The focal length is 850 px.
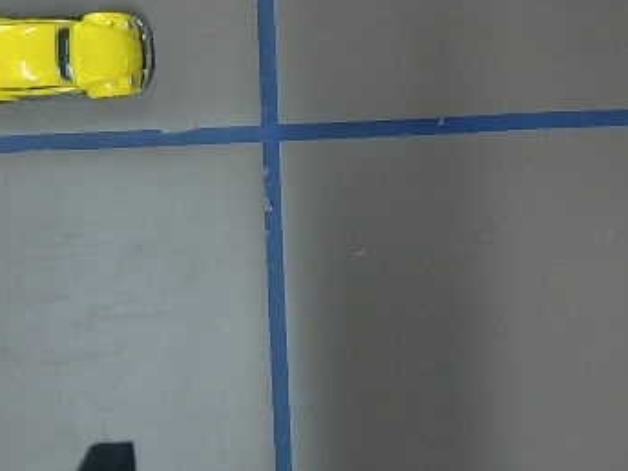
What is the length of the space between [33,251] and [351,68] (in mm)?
216

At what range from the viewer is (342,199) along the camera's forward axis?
504mm

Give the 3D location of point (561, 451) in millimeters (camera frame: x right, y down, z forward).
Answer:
(152, 133, 534)

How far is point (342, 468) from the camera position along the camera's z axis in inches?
20.89

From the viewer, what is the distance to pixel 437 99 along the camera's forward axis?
496 millimetres

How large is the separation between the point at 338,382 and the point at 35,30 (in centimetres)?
26.8

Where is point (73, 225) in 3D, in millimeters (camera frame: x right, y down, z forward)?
(-141, -6, 501)

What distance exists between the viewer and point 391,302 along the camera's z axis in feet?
1.689

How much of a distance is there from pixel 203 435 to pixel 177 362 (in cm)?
4.8

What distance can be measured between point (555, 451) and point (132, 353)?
0.265 meters

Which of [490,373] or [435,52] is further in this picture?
[490,373]

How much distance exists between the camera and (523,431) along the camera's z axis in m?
0.531

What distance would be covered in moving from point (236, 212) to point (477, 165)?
146 mm

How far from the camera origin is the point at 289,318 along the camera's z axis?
514 millimetres

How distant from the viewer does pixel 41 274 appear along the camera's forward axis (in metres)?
0.505

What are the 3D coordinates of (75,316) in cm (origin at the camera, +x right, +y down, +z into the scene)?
(-14.1, 4.8, 51.0)

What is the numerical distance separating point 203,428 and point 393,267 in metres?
0.150

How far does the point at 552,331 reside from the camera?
0.521m

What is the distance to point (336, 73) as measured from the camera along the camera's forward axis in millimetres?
492
